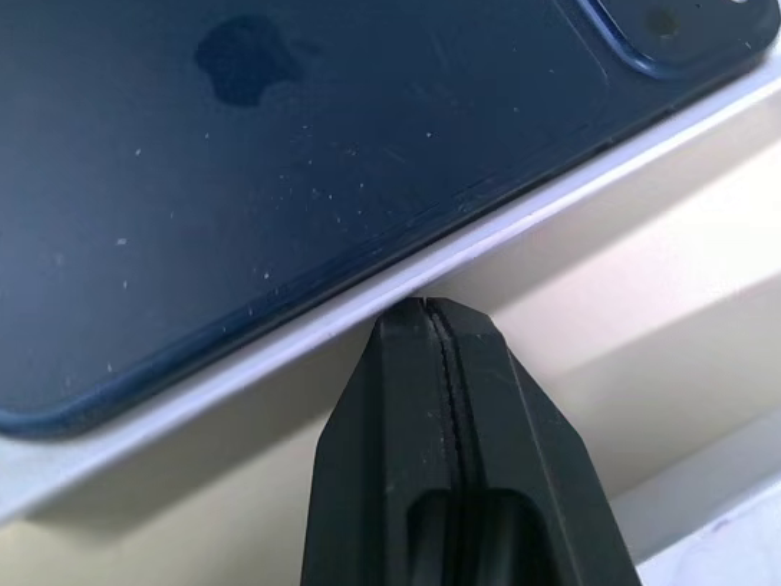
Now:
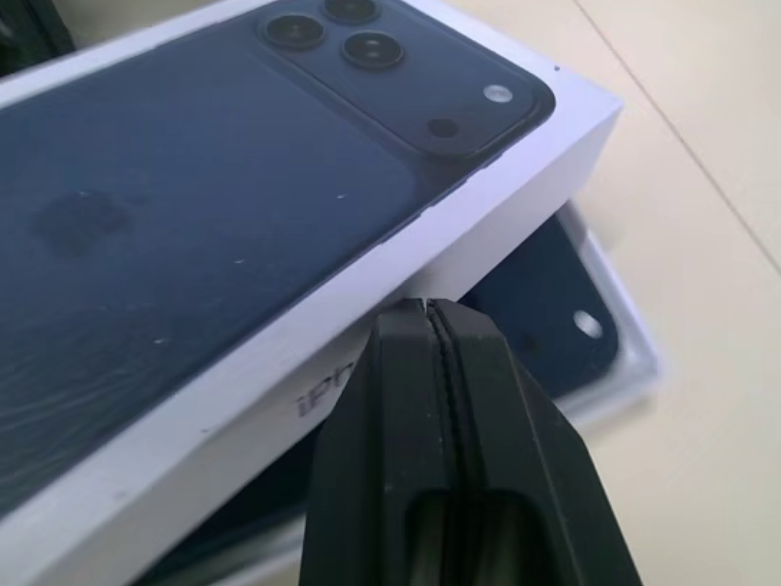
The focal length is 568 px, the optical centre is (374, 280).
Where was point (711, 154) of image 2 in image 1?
out of view
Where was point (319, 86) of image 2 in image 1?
out of view
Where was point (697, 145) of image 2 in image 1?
out of view
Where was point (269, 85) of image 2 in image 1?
out of view
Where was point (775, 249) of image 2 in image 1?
out of view
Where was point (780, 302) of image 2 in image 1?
out of view
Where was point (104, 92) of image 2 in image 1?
out of view
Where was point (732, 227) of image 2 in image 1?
out of view
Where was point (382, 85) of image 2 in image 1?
out of view
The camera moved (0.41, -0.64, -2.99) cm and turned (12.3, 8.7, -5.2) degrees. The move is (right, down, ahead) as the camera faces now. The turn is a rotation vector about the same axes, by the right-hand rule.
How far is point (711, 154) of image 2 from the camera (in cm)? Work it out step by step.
In image 1: out of view, so can't triangulate
Depth ≈ 24.4 cm
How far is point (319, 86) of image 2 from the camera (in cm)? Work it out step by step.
In image 1: out of view, so can't triangulate
Depth ≈ 12.4 cm
